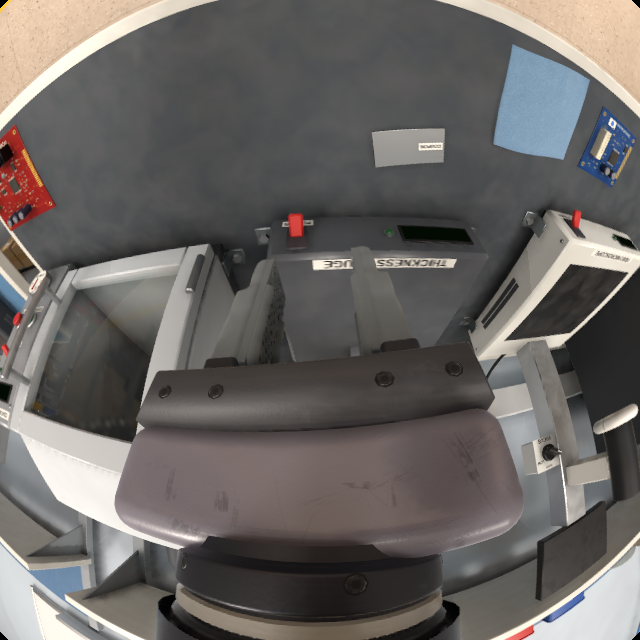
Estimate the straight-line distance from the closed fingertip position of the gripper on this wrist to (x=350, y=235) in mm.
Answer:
131

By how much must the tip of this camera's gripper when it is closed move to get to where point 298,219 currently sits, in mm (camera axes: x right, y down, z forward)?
(-19, -71, 97)

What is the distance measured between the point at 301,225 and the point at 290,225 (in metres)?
0.011

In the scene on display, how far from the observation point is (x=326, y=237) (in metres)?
0.263

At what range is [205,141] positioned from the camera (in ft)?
0.673

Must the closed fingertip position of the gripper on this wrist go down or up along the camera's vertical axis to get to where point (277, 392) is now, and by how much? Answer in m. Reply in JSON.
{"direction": "down", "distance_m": 0.044}

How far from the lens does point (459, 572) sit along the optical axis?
400 mm

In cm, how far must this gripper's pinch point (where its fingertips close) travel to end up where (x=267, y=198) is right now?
16.9

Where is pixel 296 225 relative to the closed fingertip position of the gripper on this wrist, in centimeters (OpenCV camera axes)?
(-2.1, -6.6, 10.0)

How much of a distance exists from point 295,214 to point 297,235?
0.070ft

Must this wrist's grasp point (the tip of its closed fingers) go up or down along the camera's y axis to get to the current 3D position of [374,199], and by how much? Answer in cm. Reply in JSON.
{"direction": "up", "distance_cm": 10.8}

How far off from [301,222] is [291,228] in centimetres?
1.1

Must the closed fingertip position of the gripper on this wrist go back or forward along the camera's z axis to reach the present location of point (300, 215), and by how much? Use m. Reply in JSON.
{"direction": "forward", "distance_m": 0.096}

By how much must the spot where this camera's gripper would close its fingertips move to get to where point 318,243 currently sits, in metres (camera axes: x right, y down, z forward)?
(0.001, -0.049, 0.106)

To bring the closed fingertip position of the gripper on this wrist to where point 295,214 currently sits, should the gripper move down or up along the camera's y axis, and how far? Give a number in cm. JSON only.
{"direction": "up", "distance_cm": 7.6}

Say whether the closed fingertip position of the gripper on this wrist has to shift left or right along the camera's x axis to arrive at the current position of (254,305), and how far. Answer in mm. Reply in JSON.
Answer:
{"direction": "left", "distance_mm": 26}

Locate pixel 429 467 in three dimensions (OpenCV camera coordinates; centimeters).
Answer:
(2.1, 2.8, 4.3)

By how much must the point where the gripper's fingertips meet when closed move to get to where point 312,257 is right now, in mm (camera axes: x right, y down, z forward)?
(-5, -33, 100)

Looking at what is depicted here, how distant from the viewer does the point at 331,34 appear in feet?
0.421

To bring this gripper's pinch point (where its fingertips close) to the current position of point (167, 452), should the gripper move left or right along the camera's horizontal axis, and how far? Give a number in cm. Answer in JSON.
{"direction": "left", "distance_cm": 3.4}
